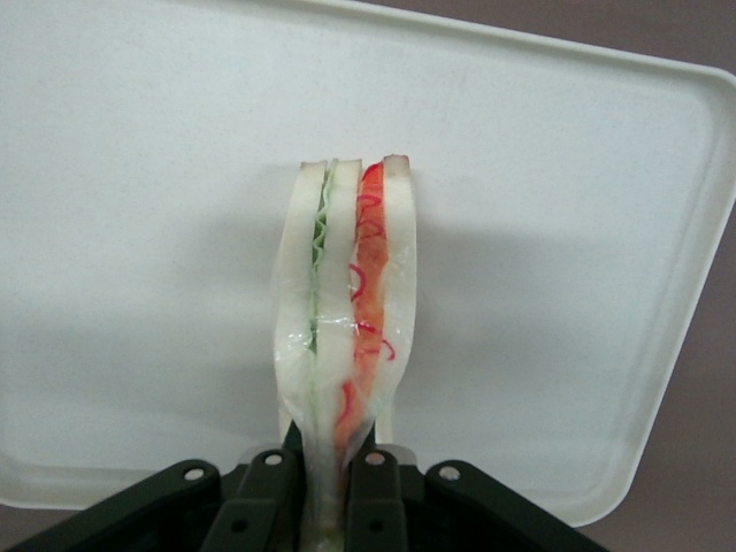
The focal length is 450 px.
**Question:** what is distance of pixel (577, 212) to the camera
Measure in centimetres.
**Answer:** ~22.9 centimeters

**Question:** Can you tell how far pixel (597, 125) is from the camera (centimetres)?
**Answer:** ~21.7 centimeters

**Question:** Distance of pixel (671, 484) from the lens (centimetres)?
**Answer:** ~28.9 centimeters

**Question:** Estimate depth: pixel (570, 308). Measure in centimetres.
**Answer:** ~24.5 centimeters

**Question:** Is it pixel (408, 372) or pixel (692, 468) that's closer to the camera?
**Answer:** pixel (408, 372)

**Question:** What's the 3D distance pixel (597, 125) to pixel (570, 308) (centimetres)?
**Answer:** ~9.5 centimeters

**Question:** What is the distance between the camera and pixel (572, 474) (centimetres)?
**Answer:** ~27.9 centimeters

